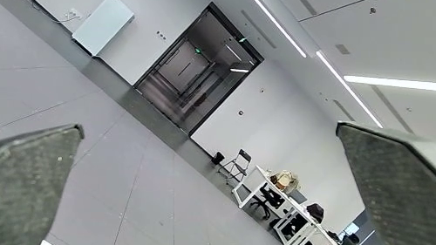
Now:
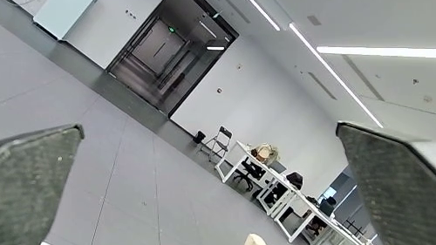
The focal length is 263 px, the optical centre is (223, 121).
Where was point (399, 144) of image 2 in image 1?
on the gripper
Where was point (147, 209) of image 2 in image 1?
[163, 230]
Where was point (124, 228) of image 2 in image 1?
out of view
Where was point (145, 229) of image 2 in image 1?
out of view
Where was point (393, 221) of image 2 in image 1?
on the gripper
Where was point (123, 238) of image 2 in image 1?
out of view
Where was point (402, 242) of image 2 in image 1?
on the gripper
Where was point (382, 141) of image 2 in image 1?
on the gripper
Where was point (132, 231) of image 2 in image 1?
out of view
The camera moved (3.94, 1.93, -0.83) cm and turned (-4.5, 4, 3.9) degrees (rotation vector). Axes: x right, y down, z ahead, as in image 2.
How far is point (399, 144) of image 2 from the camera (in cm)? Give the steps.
Same point in image 1: it moves with the camera, so can't triangulate
Depth by eye ≈ 6.6 cm
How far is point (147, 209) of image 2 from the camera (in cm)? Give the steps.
Same point in image 1: (163, 230)
Lens distortion: small
Corrected for the turn = (163, 230) rotated by (4.5, -4, -3.9) degrees = (152, 213)
Disparity in x = 152 − 147 = 5 px, too small to triangulate
Depth by eye ≈ 197.1 cm
